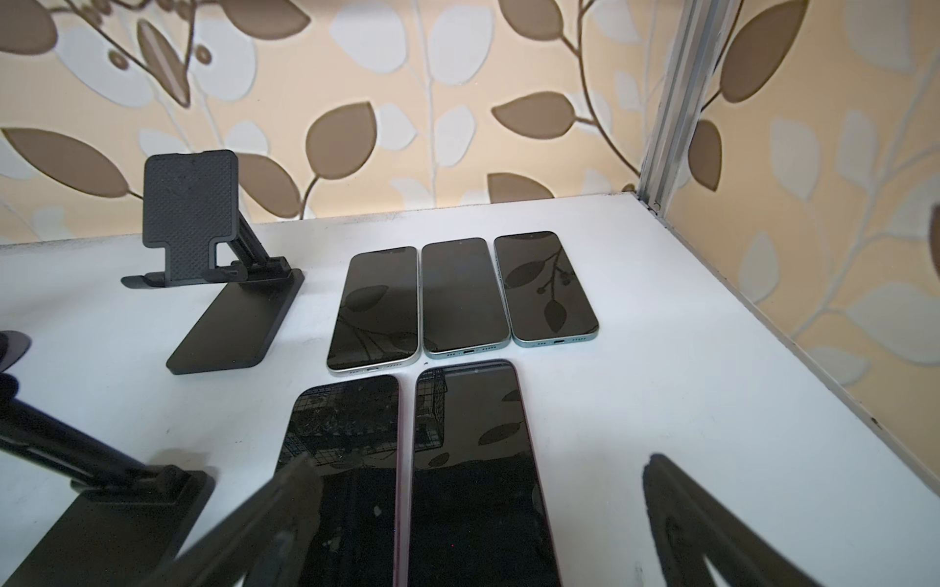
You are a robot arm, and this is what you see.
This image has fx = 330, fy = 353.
<question>Based on this wrist cam shot, is the phone stand at 194,218 left of where the TCP is now? Reply YES or NO.</question>
<answer>YES</answer>
<question>Does pointing the jaws straight at the phone stand at 194,218 require an upward or a downward shift in the gripper camera image?</question>
<answer>In the picture, up.</answer>
<question>Tell me how much farther the gripper must advance to line up with the phone stand at 194,218. (in millimeters) No need to be exact.</question>
<answer>181 mm.</answer>
